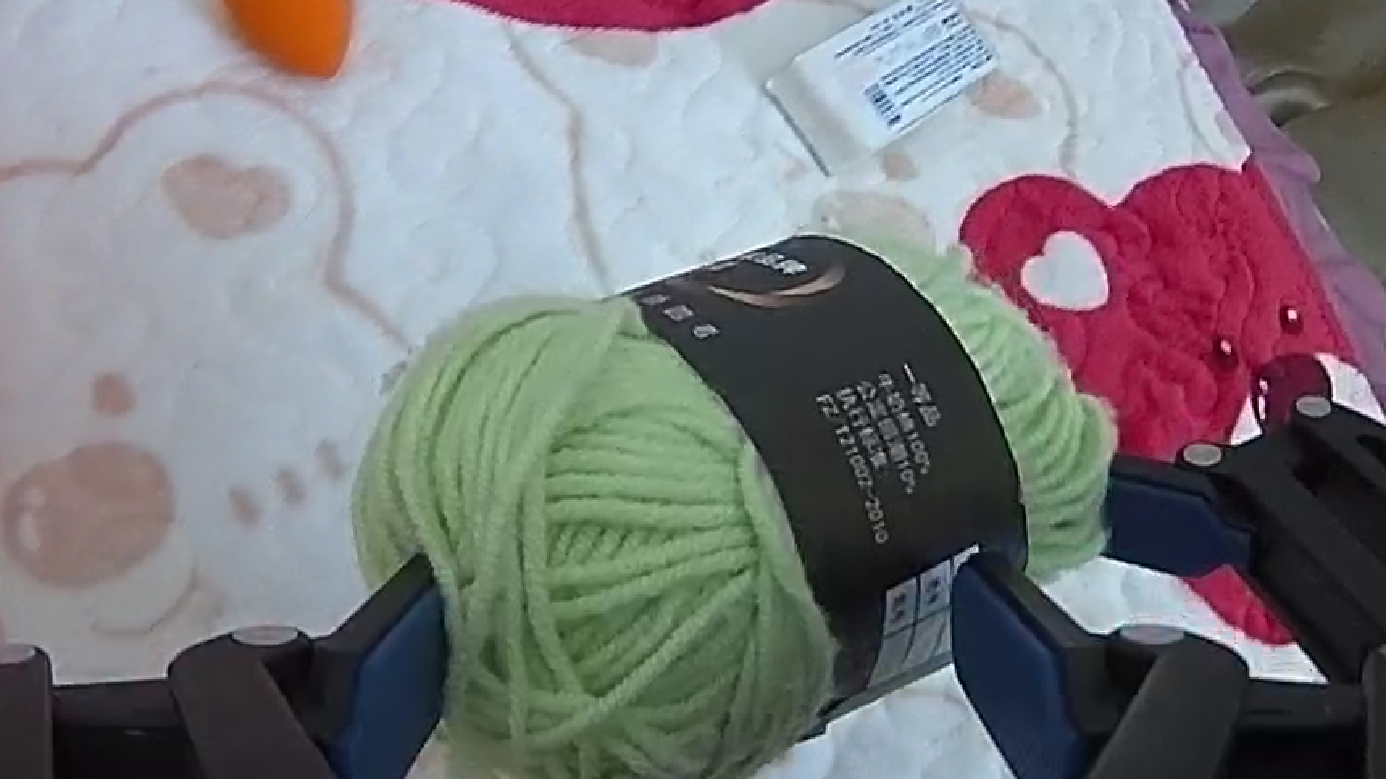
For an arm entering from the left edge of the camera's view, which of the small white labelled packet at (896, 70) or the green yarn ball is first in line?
The green yarn ball
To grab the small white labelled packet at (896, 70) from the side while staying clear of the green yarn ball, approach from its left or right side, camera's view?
Right
